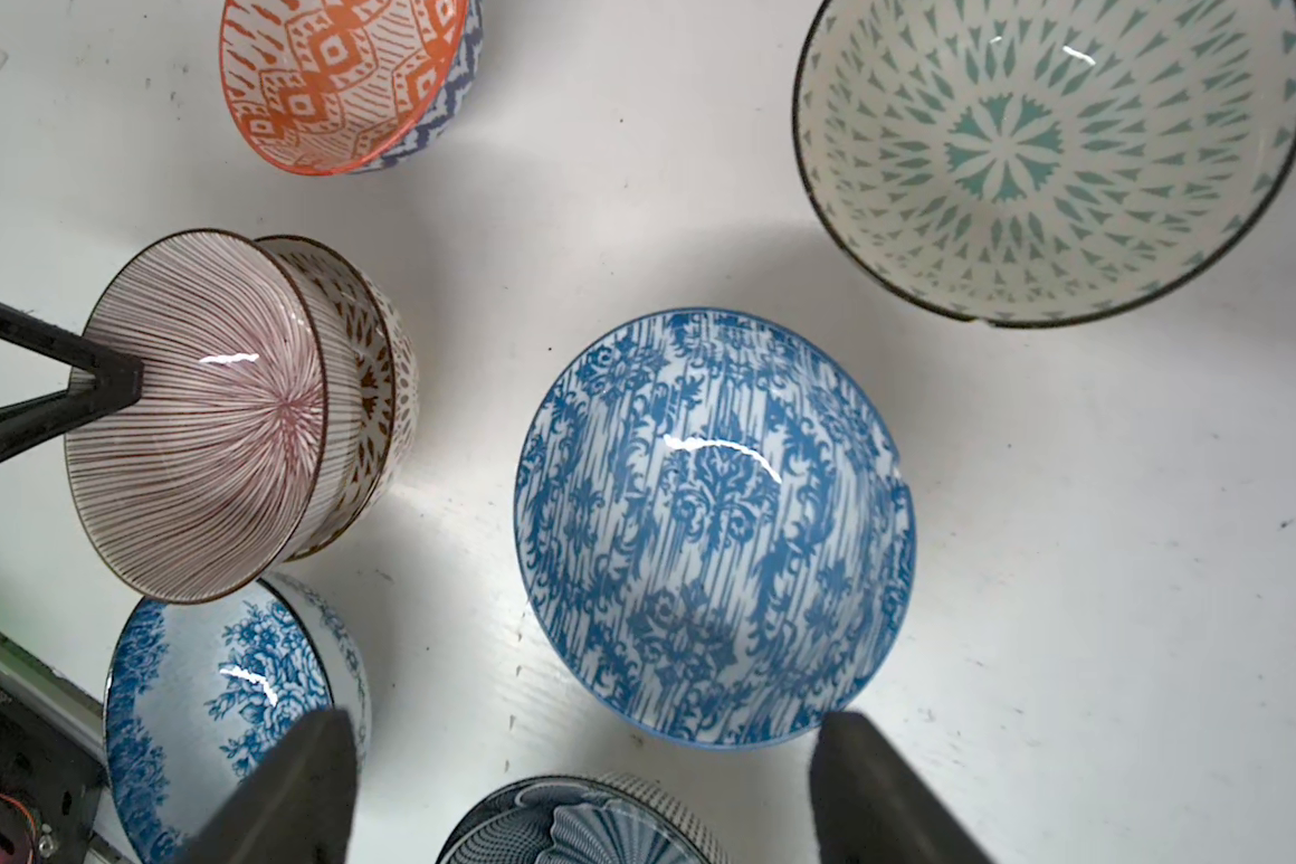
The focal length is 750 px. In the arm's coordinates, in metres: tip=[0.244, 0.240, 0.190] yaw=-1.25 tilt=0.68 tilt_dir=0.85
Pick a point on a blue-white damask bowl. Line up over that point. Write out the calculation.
Blue-white damask bowl: pixel (713, 497)
Spot straight below the gripper: (760, 541)
Error right in the picture ≈ -0.016 m
Error up in the picture ≈ 0.013 m
Picture right, in the arm's axes = (cos(yaw), sin(yaw)) = (cos(-1.25), sin(-1.25)) = (0.315, -0.949)
Picture up, in the arm's axes = (-sin(yaw), cos(yaw)) = (0.949, 0.315)
Move = error right × picture right + error up × picture up = -0.016 × (0.315, -0.949) + 0.013 × (0.949, 0.315) = (0.007, 0.019) m
New position = tip + move = (0.244, 0.240) + (0.007, 0.019) = (0.251, 0.259) m
Length of the move = √(0.007² + 0.019²) = 0.02025 m
Lined up already (within 0.02 m)? 0.02025 ≥ 0.02, so no
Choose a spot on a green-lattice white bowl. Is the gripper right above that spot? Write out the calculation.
Green-lattice white bowl: pixel (1056, 83)
Spot straight below the gripper: (760, 541)
Error right in the picture ≈ 0.093 m
Error up in the picture ≈ 0.138 m
Picture right, in the arm's axes = (cos(yaw), sin(yaw)) = (cos(-1.25), sin(-1.25)) = (0.315, -0.949)
Picture up, in the arm's axes = (-sin(yaw), cos(yaw)) = (0.949, 0.315)
Move = error right × picture right + error up × picture up = 0.093 × (0.315, -0.949) + 0.138 × (0.949, 0.315) = (0.160, -0.045) m
New position = tip + move = (0.244, 0.240) + (0.160, -0.045) = (0.404, 0.195) m
Length of the move = √(0.160² + (-0.045)²) = 0.166 m
Lined up (within 0.02 m)? 0.166 ≥ 0.02, so no
